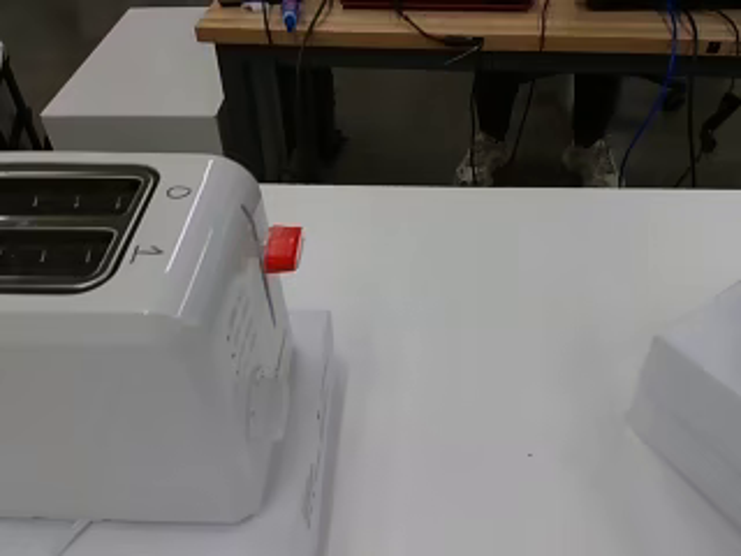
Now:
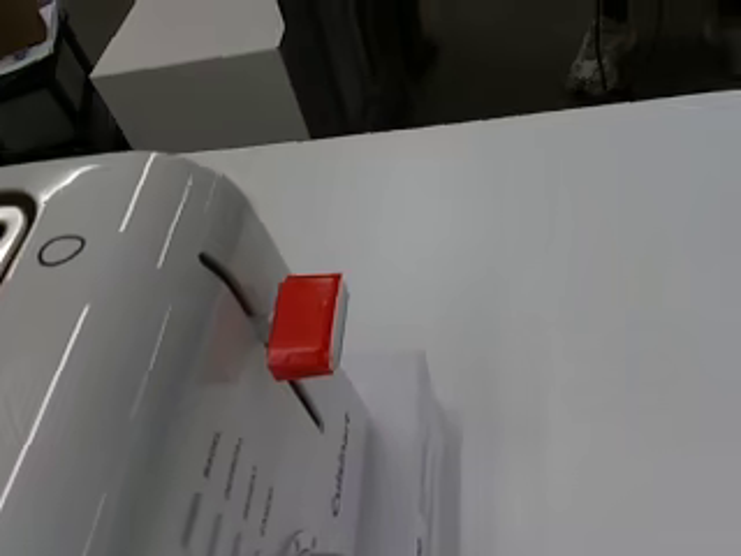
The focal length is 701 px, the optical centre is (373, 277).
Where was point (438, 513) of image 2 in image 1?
[328, 414]
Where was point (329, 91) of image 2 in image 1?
[254, 158]
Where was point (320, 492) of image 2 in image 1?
[271, 357]
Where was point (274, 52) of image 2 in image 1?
[211, 119]
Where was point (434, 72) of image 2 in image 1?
[341, 158]
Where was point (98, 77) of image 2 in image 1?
[47, 116]
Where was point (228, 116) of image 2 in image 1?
hidden
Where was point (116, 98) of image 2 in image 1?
[60, 137]
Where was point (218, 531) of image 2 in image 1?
[238, 332]
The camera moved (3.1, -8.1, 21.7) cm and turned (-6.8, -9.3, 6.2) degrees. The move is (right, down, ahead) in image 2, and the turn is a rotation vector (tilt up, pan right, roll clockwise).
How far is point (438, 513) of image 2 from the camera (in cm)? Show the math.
Same point in image 1: (328, 414)
Lens distortion: small
Corrected for the turn = (328, 414) rotated by (6.8, 9.3, -6.2) degrees = (452, 327)
Disparity in y = 327 − 513 = -186 px
Pixels from centre = 327 − 277 = 50 px
Depth = (focal length × move down − pixels from centre × move ahead) ÷ disparity = (701 × (-8.1) − 50 × 21.7) ÷ (-186) = (-5678.1 − 1085) ÷ (-186) = -6763.1 ÷ (-186) = 36.4 cm
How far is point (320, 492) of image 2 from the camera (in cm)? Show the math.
Same point in image 1: (271, 357)
Lens distortion: small
Corrected for the turn = (271, 357) rotated by (6.8, 9.3, -6.2) degrees = (390, 277)
Disparity in y = 277 − 492 = -215 px
Pixels from centre = 277 − 277 = 0 px
Depth = (focal length × move down − pixels from centre × move ahead) ÷ disparity = (701 × (-8.1) − 0 × 21.7) ÷ (-215) = (-5678.1 − 0) ÷ (-215) = -5678.1 ÷ (-215) = 26.4 cm
